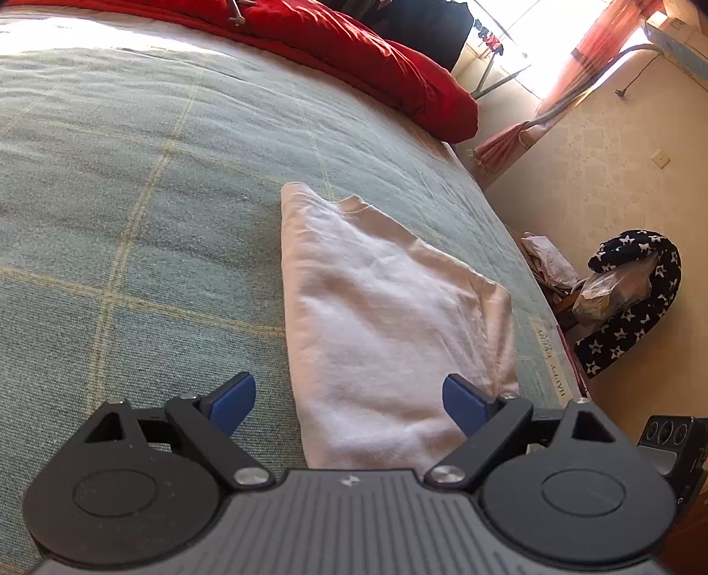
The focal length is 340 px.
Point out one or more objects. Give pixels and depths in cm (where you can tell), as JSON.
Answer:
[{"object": "dark star-printed cloth", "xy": [642, 306]}, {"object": "walls", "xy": [599, 144], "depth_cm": 132.0}]

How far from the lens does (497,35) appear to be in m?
1.827

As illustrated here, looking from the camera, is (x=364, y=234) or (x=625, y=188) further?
(x=625, y=188)

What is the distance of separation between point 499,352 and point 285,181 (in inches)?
10.11

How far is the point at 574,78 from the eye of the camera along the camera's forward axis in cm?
133.7

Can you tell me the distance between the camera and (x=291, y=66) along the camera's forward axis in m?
0.571

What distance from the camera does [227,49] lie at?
0.457 m

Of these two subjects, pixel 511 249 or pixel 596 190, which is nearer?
pixel 511 249

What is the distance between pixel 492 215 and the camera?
720 millimetres

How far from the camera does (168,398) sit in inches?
5.15

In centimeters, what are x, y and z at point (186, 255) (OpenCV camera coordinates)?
(-10.2, -2.0, 18.4)

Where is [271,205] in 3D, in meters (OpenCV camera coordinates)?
(-0.067, -0.066, 0.259)

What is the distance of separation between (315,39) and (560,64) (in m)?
1.792

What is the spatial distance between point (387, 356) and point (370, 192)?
230 millimetres

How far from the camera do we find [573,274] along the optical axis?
3.947 ft

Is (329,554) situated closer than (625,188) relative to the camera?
Yes

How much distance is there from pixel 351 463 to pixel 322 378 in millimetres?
47

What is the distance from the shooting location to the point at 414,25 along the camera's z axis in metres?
1.450
